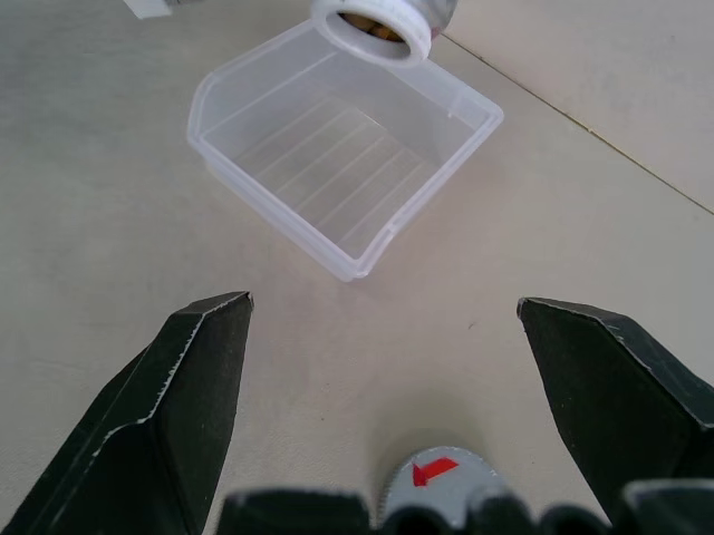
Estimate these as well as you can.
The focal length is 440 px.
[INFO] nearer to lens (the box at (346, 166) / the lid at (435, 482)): The lid.
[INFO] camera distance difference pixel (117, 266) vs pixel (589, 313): 117 mm.
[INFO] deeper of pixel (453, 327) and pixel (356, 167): Pixel (356, 167).
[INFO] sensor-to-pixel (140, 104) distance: 242 mm.
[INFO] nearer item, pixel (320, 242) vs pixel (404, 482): Pixel (404, 482).
